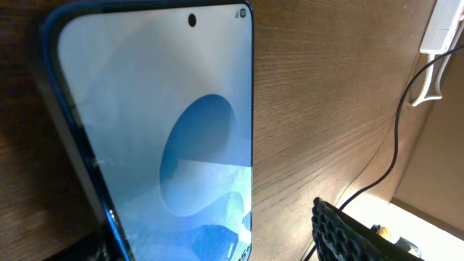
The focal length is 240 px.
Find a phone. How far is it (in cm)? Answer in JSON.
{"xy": [142, 62], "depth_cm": 6.6}
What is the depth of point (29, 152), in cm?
6.4
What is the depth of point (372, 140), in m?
0.32
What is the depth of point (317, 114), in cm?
17.7
